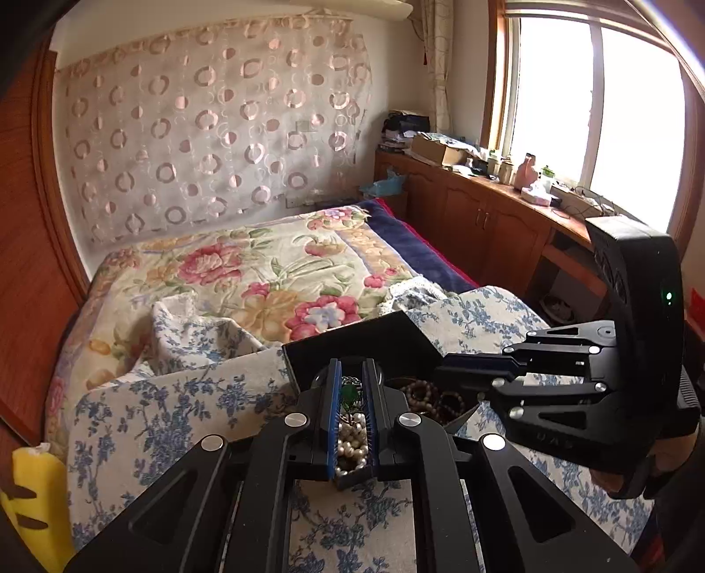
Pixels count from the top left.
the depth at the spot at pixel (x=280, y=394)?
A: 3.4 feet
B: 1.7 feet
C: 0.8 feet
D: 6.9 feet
C

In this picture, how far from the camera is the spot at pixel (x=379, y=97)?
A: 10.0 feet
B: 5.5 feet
B

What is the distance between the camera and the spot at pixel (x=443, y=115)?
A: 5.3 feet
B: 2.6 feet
A

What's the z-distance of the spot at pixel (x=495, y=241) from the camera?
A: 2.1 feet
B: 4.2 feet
B

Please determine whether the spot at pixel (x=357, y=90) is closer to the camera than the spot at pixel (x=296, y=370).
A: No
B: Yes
A

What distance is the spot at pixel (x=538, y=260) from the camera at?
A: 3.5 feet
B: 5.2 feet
A

